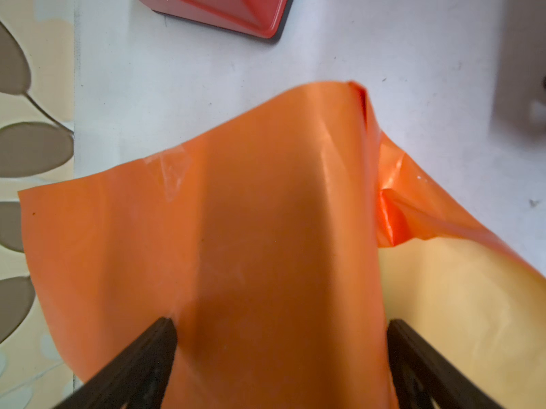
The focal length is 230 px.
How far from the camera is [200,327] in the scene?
3.66 inches

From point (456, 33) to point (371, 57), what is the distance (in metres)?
0.038

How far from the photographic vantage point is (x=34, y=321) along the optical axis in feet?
1.263

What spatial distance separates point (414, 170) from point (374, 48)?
66mm

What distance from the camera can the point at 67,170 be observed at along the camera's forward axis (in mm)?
379

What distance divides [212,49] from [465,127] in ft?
0.617

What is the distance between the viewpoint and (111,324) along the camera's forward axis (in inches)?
4.97

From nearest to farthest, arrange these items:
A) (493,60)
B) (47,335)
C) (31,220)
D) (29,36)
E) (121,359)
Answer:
1. (121,359)
2. (493,60)
3. (31,220)
4. (29,36)
5. (47,335)

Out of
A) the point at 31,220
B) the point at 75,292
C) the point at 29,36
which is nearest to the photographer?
the point at 75,292

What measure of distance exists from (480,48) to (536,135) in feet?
0.141

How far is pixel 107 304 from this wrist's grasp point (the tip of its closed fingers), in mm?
99

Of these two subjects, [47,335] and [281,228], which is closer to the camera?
[281,228]

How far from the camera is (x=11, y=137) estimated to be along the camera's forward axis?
0.329m

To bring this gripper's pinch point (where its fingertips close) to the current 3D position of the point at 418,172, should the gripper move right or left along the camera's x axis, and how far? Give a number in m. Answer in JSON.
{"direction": "right", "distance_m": 0.072}

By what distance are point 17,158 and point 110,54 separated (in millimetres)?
201

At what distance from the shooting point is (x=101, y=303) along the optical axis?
0.430ft

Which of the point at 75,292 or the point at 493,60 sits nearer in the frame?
the point at 493,60

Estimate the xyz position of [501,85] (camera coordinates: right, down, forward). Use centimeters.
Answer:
(10.0, -4.9, 9.6)

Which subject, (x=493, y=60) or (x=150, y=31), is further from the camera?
(x=150, y=31)

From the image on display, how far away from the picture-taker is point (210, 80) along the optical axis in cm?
19.5

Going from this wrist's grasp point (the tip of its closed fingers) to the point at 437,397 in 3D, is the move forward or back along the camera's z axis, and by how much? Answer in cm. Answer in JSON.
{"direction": "back", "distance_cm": 3.1}

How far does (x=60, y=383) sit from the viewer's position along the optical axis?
0.437 m

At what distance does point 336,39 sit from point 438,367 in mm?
154

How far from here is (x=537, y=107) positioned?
0.294 feet

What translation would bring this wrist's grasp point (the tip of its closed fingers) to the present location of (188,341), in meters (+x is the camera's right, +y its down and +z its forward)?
(-0.038, 0.002, 0.001)

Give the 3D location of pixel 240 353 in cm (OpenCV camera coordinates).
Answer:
(-1.2, 5.1, 8.5)

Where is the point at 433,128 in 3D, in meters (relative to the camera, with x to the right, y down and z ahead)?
(0.080, -0.035, 0.110)
